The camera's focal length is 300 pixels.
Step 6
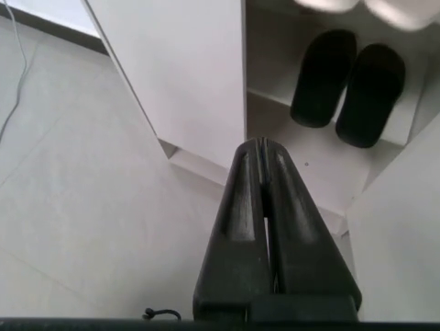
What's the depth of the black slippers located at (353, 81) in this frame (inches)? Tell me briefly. Around 20.0 in.
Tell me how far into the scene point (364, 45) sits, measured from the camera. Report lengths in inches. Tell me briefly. Around 22.4 in.
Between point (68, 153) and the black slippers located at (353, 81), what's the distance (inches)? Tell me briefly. roughly 36.7 in
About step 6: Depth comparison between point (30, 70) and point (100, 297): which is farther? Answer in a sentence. My answer is point (30, 70).
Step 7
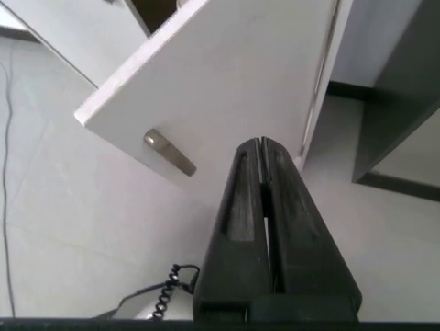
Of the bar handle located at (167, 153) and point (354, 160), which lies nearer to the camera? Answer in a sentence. It's the bar handle located at (167, 153).
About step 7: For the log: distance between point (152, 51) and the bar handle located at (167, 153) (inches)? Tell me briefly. Close to 4.8 in.
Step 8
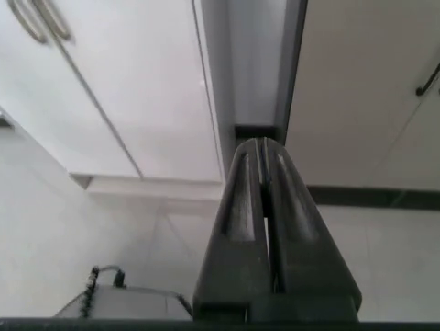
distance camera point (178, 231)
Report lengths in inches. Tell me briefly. Around 41.1 in.
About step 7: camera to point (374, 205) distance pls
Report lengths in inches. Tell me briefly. Somewhere near 36.4 in.
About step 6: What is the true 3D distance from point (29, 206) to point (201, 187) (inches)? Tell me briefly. Roughly 22.1 in.
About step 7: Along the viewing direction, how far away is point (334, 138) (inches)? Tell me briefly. About 39.1 in from the camera.
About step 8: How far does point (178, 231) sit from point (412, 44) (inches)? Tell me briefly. About 33.3 in apart.
